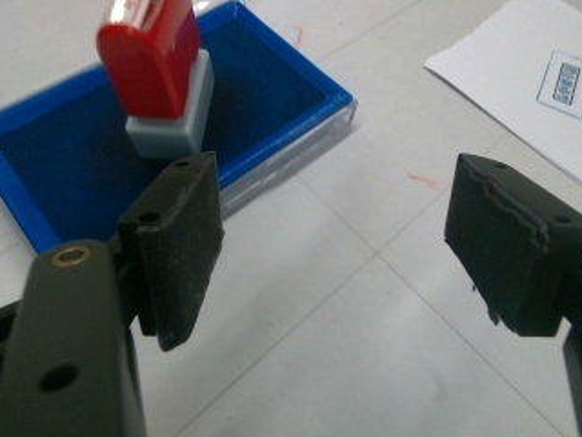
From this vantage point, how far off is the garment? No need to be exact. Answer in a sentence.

This photo doesn't show any garment.

